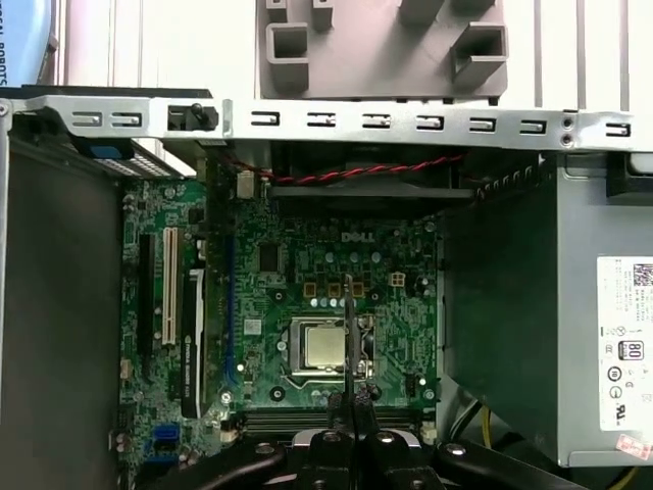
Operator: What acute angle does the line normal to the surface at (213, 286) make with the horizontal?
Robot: 4°
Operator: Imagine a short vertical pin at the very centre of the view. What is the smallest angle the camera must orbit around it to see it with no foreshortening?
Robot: 86°
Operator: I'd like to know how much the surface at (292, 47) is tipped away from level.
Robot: 74°
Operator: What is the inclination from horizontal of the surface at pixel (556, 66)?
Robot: 0°
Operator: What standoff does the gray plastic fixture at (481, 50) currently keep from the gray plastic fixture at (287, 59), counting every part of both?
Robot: 115 millimetres
